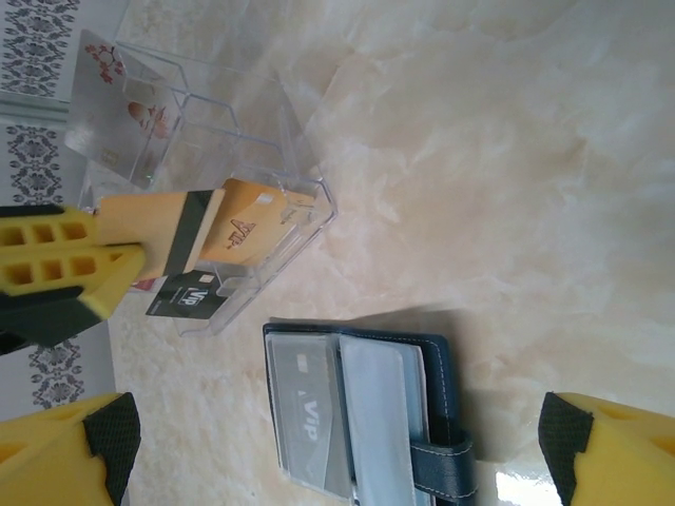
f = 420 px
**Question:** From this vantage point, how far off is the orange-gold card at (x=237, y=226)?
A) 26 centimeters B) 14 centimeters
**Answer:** A)

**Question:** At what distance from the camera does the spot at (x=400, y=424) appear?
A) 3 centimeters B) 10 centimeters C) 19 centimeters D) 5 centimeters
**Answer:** C)

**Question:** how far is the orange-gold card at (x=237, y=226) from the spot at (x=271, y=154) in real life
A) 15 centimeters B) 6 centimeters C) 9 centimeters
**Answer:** B)

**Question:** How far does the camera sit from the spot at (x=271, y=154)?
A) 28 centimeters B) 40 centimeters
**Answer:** A)

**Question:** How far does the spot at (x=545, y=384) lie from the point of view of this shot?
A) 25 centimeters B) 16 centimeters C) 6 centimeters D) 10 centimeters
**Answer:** B)

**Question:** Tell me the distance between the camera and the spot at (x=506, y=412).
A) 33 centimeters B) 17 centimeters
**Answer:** B)

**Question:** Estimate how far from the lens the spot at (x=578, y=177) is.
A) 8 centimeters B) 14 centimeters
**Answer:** B)

